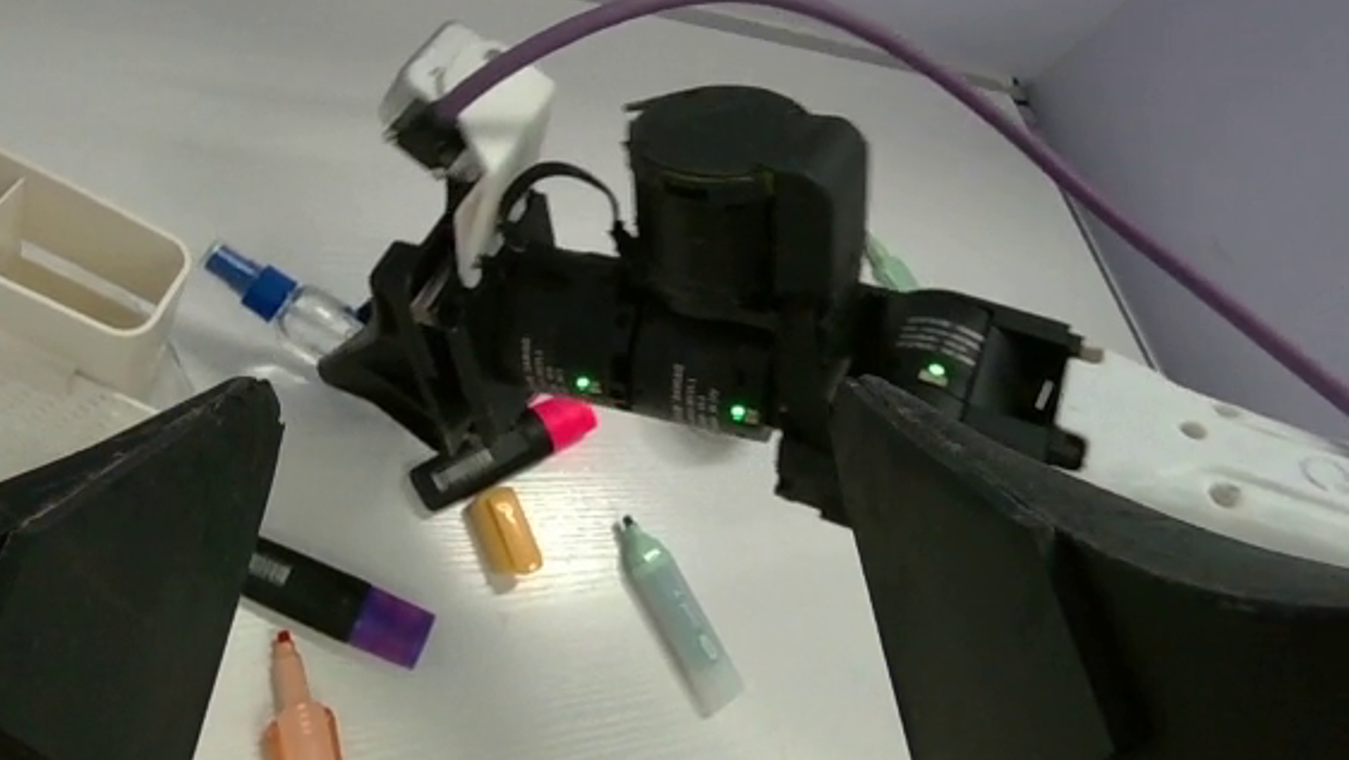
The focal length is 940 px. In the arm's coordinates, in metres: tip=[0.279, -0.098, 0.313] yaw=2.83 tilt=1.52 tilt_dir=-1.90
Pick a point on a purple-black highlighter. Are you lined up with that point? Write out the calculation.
Purple-black highlighter: at (339, 595)
Spot straight below the gripper: (250, 734)
Error right in the image ~ 0.023 m
Error up in the image ~ 0.054 m
Image right, in the arm's axes = (cos(yaw), sin(yaw)) = (cos(2.83), sin(2.83)) = (-0.952, 0.307)
Image up, in the arm's axes = (-sin(yaw), cos(yaw)) = (-0.307, -0.952)
Move = error right * image right + error up * image up = 0.023 * (-0.952, 0.307) + 0.054 * (-0.307, -0.952) = (-0.038, -0.044) m
New position = tip + move = (0.279, -0.098) + (-0.038, -0.044) = (0.241, -0.142) m
Distance to move = sqrt((-0.038)**2 + (-0.044)**2) = 0.058 m
Lined up (within 0.02 m)? 0.058 >= 0.02, so no
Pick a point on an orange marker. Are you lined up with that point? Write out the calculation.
Orange marker: at (303, 758)
Spot straight below the gripper: (250, 734)
Error right in the image ~ 0.020 m
Error up in the image ~ -0.008 m
Image right, in the arm's axes = (cos(yaw), sin(yaw)) = (cos(2.83), sin(2.83)) = (-0.952, 0.307)
Image up, in the arm's axes = (-sin(yaw), cos(yaw)) = (-0.307, -0.952)
Move = error right * image right + error up * image up = 0.020 * (-0.952, 0.307) + (-0.008) * (-0.307, -0.952) = (-0.017, 0.014) m
New position = tip + move = (0.279, -0.098) + (-0.017, 0.014) = (0.262, -0.084) m
Distance to move = sqrt((-0.017)**2 + 0.014**2) = 0.022 m
Lined up (within 0.02 m)? 0.022 >= 0.02, so no
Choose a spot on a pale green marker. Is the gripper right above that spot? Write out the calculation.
Pale green marker: at (679, 614)
Spot straight below the gripper: (250, 734)
Error right in the image ~ 0.192 m
Error up in the image ~ 0.069 m
Image right, in the arm's axes = (cos(yaw), sin(yaw)) = (cos(2.83), sin(2.83)) = (-0.952, 0.307)
Image up, in the arm's axes = (-sin(yaw), cos(yaw)) = (-0.307, -0.952)
Move = error right * image right + error up * image up = 0.192 * (-0.952, 0.307) + 0.069 * (-0.307, -0.952) = (-0.204, -0.007) m
New position = tip + move = (0.279, -0.098) + (-0.204, -0.007) = (0.075, -0.105) m
Distance to move = sqrt((-0.204)**2 + (-0.007)**2) = 0.204 m
Lined up (within 0.02 m)? 0.204 >= 0.02, so no
